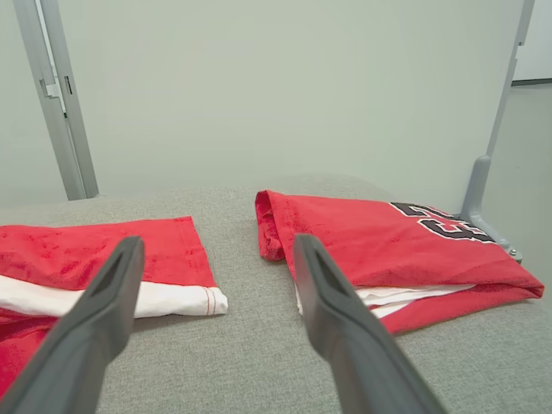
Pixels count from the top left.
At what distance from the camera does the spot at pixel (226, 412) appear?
23.1 centimeters
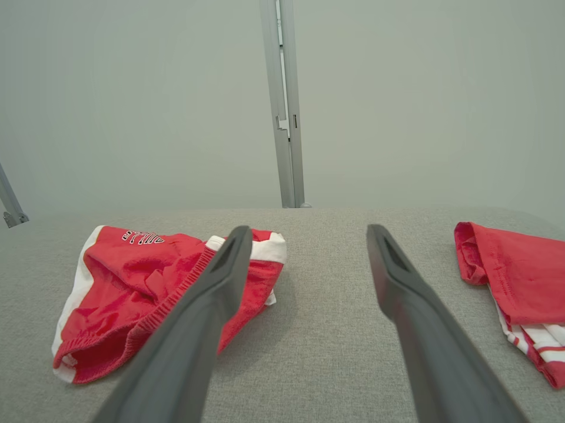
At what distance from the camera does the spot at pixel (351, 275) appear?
34.0 centimeters
